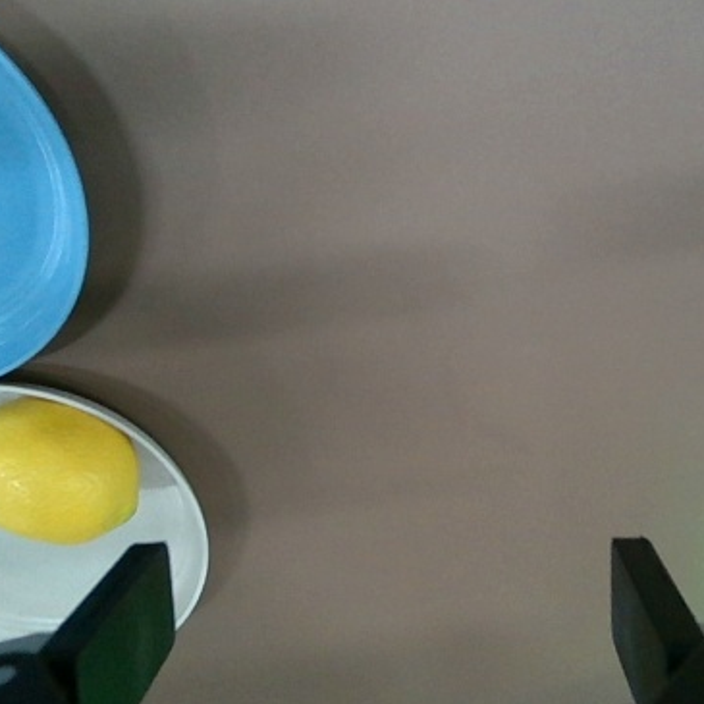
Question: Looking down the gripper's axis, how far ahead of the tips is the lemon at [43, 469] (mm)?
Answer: 172 mm

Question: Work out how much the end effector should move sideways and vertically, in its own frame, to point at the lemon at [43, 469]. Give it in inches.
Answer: 6.7 in left and 1.9 in down

